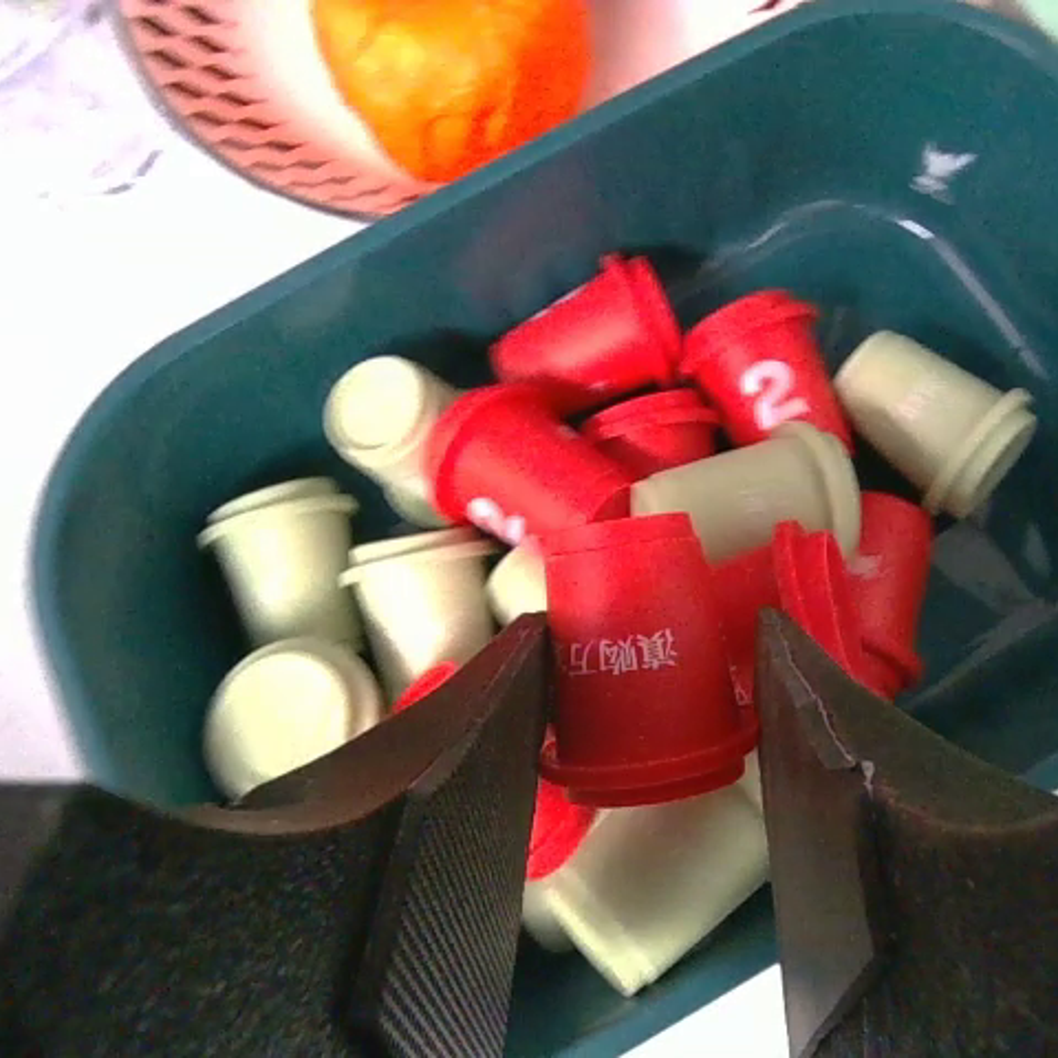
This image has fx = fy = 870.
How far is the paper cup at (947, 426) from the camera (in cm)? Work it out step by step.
Physical span ≈ 4.6 cm
Endpoints: (853, 353), (1006, 473)
Span in the image = √((1006 − 853)² + (473 − 353)²) = 194 px
Distance from the camera = focal length × physical span / span in the image = 870 × 4.6 / 194 = 20.6 cm
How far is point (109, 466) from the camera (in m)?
0.180
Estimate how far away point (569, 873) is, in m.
0.157
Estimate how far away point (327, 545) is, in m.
0.206
